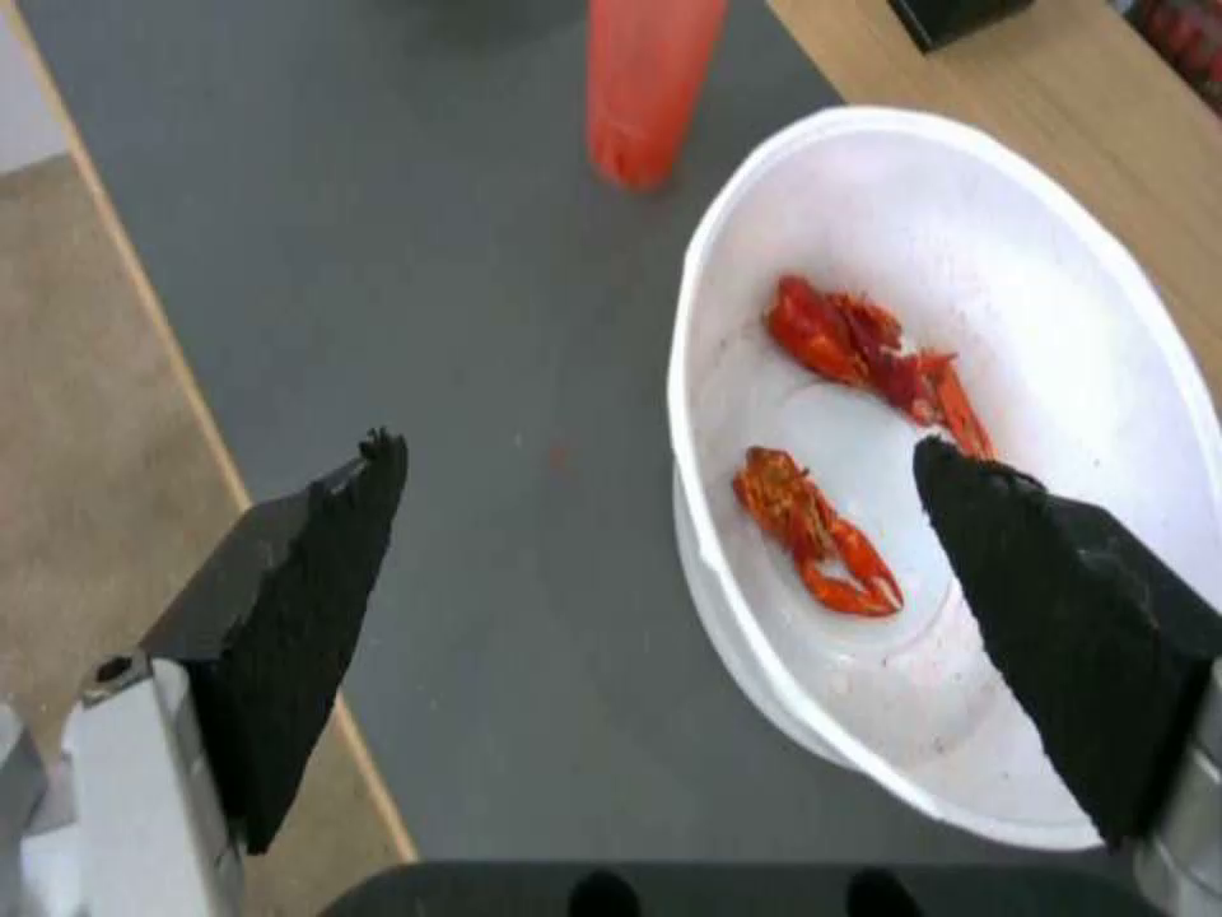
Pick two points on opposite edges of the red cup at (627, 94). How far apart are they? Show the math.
Real span ≈ 6.0 cm
Edge pixels: (587, 94), (699, 94)
Apparent span = 699 − 587 = 112 px
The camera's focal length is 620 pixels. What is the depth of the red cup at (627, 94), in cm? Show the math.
Distance = focal length × real span / apparent span = 620 × 6.0 / 112 = 33.2 cm
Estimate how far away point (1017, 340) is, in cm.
31.9
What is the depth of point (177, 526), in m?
0.931
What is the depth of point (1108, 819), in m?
0.082
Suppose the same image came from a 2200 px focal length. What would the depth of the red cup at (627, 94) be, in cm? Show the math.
Distance = focal length × real span / apparent span = 2200 × 6.0 / 112 = 117.9 cm
